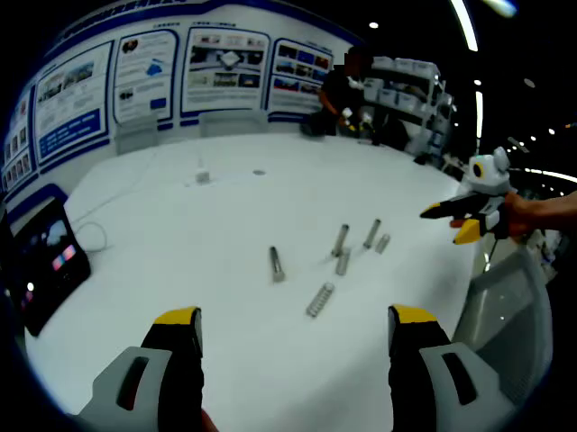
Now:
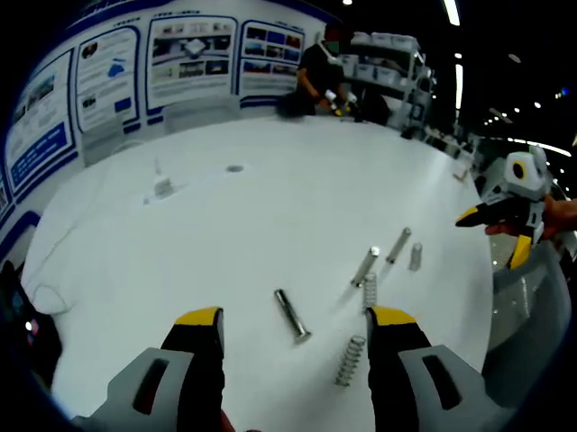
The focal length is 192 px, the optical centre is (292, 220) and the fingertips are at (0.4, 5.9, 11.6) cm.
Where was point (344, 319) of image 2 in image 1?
[320, 273]
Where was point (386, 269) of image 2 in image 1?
[362, 251]
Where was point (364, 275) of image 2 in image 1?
[340, 247]
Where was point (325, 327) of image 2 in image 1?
[304, 276]
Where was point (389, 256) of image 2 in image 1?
[366, 242]
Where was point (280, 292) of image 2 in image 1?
[273, 249]
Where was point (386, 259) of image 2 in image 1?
[363, 244]
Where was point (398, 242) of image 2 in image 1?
[372, 231]
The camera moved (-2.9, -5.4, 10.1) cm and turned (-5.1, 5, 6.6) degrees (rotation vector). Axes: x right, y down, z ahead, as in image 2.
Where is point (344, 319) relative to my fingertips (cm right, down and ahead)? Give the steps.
Same point in image 1: (320, 273)
Lens distortion: too large to triangulate
Depth: about 17.6 cm
Right of the camera: about 5.5 cm
Down from the camera: about 10.3 cm
From the fingertips = (right, down, depth) - fingertips = (5.5, 10.3, 17.6) - (0.4, 5.9, 11.6) = (5.1, 4.4, 6.0) cm
Between the fingers? no
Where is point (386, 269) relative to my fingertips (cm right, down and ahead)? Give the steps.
Same point in image 1: (362, 251)
Lens distortion: too large to triangulate
Depth: about 23.0 cm
Right of the camera: about 12.7 cm
Down from the camera: about 6.6 cm
From the fingertips = (right, down, depth) - fingertips = (12.7, 6.6, 23.0) - (0.4, 5.9, 11.6) = (12.3, 0.7, 11.4) cm
Between the fingers? no
